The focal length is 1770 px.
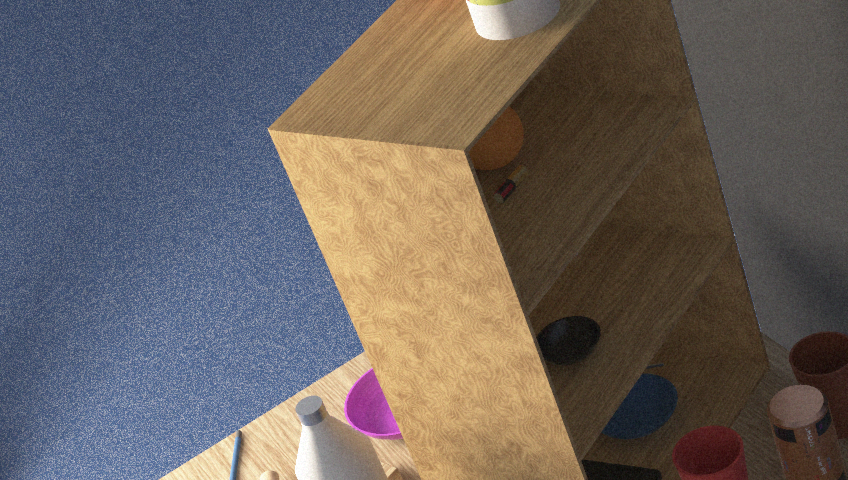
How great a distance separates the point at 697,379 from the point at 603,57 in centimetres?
44.5

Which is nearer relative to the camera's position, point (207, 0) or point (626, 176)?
point (626, 176)

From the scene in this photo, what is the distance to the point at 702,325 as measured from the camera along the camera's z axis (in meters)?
2.160

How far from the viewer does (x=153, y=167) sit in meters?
4.975

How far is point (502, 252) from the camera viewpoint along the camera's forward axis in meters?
1.670

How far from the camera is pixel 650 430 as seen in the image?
2.079 m

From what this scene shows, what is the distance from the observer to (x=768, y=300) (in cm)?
272.1

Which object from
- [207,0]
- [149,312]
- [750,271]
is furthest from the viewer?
[207,0]

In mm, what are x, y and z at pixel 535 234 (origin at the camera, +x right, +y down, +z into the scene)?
(114, -6, 1814)

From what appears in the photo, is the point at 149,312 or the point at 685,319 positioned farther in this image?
the point at 149,312

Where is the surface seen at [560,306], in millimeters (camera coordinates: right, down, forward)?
(157, 76, 2035)

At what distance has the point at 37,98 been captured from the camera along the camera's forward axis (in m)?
5.575

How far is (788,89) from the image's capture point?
2.314 metres

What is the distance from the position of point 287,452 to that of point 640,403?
0.474m

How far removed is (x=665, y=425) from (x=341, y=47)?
322.4cm

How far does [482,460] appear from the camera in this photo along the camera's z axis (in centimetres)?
192.0

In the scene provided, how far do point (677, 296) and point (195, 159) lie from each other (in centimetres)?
310.6

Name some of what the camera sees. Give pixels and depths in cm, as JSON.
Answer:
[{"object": "battery", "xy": [510, 184], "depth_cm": 188.0}]
